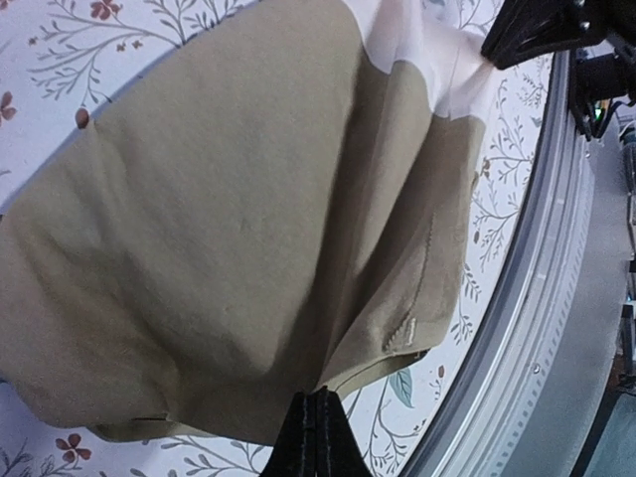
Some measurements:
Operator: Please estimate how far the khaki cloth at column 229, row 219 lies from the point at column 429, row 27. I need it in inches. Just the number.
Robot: 6.2
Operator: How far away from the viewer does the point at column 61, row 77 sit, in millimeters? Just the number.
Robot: 93
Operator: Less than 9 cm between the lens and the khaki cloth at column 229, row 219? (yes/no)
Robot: No.
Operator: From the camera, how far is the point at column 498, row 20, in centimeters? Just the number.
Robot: 14.0
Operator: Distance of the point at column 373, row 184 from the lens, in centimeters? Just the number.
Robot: 13.6
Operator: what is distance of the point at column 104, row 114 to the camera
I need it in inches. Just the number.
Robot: 3.9
